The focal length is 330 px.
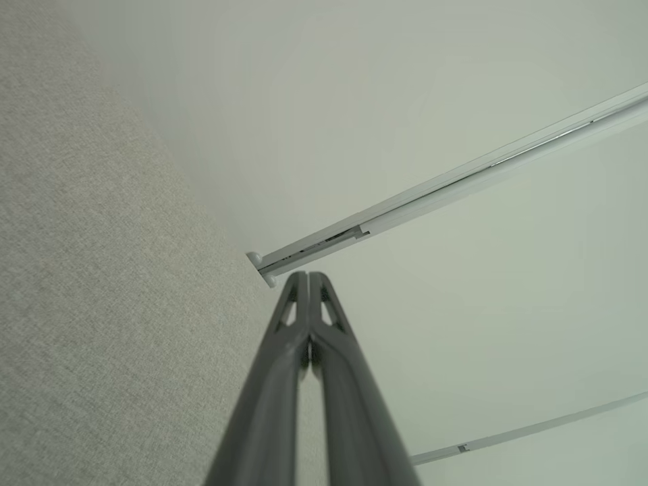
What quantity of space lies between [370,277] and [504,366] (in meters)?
0.562

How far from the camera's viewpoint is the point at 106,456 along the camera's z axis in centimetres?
15.4

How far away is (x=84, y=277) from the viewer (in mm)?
187

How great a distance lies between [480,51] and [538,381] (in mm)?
1001

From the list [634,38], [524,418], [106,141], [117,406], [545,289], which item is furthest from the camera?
[524,418]

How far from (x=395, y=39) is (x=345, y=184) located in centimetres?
28.2

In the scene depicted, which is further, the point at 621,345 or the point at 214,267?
the point at 621,345

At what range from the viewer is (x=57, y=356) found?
0.154 metres

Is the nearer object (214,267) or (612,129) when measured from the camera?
(214,267)

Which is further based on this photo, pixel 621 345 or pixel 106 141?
pixel 621 345

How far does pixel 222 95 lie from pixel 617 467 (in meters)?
2.040

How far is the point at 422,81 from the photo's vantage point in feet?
2.099

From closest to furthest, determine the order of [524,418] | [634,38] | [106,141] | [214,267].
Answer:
[106,141] < [214,267] < [634,38] < [524,418]

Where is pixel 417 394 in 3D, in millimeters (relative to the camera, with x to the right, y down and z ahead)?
(308, 496, 1061)

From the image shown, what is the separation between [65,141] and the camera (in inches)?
8.78

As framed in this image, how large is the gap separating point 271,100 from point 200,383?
56.0 cm

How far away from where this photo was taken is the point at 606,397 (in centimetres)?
110.8

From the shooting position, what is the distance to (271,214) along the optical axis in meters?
0.757

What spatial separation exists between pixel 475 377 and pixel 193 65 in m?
1.128

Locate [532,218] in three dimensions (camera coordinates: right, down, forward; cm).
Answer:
(49.1, -5.8, 78.0)

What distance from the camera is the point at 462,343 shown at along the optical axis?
0.960 m

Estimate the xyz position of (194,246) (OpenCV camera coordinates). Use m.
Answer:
(-0.125, 0.003, 0.316)

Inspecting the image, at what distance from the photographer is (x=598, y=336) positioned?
96.8 centimetres
